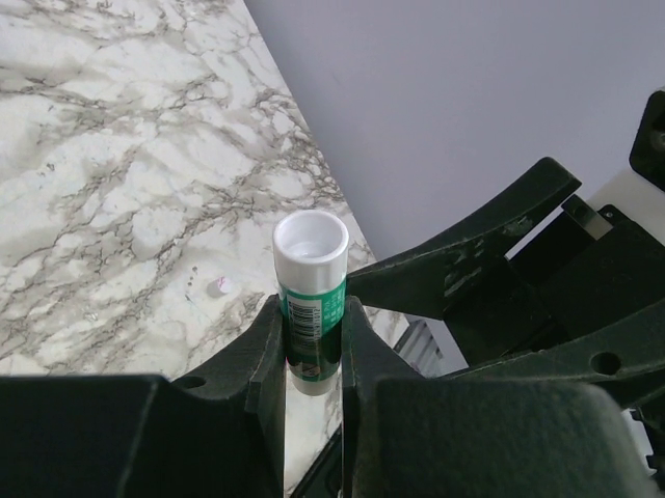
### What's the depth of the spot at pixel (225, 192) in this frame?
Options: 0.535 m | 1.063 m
0.535 m

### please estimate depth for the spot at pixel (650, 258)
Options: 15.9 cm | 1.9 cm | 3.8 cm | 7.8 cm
15.9 cm

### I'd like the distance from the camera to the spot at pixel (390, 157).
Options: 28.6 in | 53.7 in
28.6 in

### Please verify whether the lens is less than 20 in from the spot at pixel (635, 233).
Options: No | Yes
Yes

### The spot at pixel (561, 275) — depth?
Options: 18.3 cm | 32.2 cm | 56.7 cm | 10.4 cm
18.3 cm

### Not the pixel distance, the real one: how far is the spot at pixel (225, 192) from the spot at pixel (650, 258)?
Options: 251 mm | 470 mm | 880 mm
470 mm

